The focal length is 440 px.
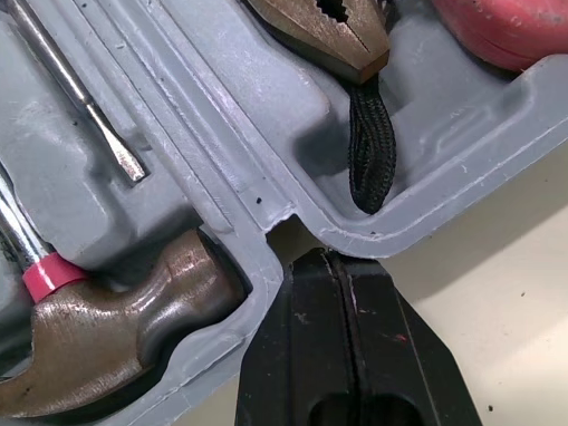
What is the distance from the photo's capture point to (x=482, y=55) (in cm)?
9.5

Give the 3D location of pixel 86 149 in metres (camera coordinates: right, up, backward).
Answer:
(-0.046, 0.015, -0.103)

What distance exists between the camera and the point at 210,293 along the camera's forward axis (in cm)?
9.2

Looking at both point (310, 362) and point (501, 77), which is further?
point (501, 77)

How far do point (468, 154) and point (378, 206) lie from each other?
0.78 inches

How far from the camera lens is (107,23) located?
10.8 centimetres

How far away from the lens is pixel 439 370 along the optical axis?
61 mm

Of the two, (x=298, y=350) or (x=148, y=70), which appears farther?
(x=148, y=70)

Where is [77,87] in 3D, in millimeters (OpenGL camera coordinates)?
(-50, 30, -108)

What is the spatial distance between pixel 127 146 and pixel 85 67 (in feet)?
0.078

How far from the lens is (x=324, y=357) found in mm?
61

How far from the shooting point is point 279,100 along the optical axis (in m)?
0.096

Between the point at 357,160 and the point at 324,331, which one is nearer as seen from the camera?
the point at 324,331

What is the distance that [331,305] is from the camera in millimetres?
75

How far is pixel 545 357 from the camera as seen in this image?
0.095 m

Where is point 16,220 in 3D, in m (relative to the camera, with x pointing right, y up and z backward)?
(-0.062, -0.002, -0.102)

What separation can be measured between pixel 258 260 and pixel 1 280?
0.062 metres

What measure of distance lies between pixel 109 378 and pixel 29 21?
0.299ft

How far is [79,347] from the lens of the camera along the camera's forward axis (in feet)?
0.308

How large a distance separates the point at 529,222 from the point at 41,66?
0.123m

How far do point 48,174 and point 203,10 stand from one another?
0.052 m
